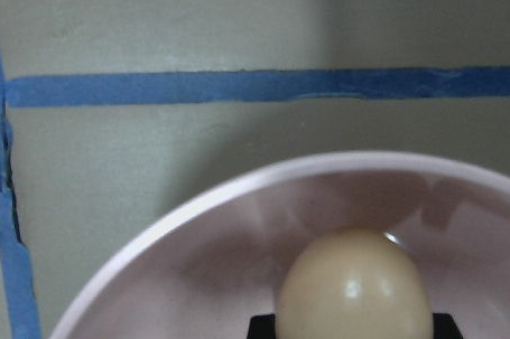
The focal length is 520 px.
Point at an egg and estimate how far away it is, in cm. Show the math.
Pixel: (354, 317)
Edge pixels: (276, 328), (432, 328)
Size in pixels = 432 - 276 = 156 px
True size ≈ 4.2 cm
Depth = focal length * true size / size in pixels = 520 * 4.2 / 156 = 14.0 cm
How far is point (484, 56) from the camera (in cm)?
17.0
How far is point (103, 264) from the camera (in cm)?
17.5
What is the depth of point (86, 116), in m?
0.165
